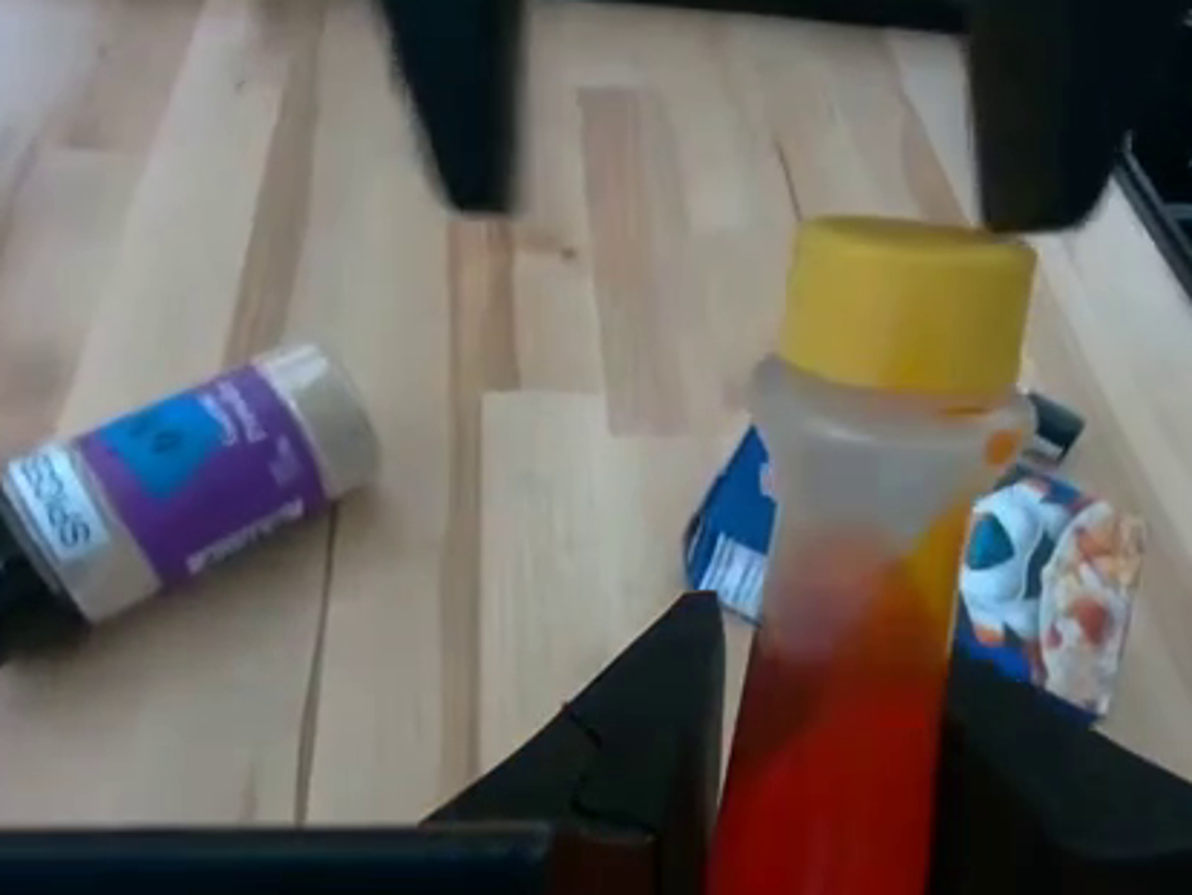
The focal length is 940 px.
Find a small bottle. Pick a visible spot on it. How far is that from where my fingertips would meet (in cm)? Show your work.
Where the fingertips would meet: at (788, 634), depth ≈ 11.0 cm
Small bottle: at (113, 510), depth ≈ 23.2 cm
Forward = object depth - fingertip depth = 23.2 - 11.0 = 12.2 cm
Right of the fingertips ≈ -15.8 cm
Down from the fingertips ≈ -0.9 cm
Total distance = √(forward² + right² + down²) = √(12.2² + (-15.8)² + (-0.9)²) = 20.0 cm
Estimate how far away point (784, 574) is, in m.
0.07
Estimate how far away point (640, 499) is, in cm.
31.2
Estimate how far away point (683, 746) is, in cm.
7.0
